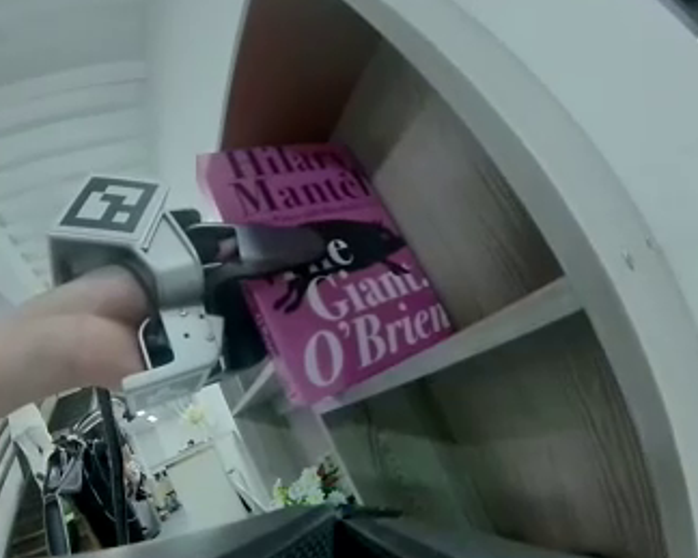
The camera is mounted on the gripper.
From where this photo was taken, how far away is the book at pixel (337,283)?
approximately 0.271 metres
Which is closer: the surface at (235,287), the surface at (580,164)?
the surface at (580,164)
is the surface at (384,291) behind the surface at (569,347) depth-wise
yes
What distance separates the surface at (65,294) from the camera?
approximately 0.164 metres
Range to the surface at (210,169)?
approximately 0.280 metres
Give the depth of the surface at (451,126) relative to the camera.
approximately 0.262 metres
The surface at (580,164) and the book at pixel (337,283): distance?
approximately 0.197 metres
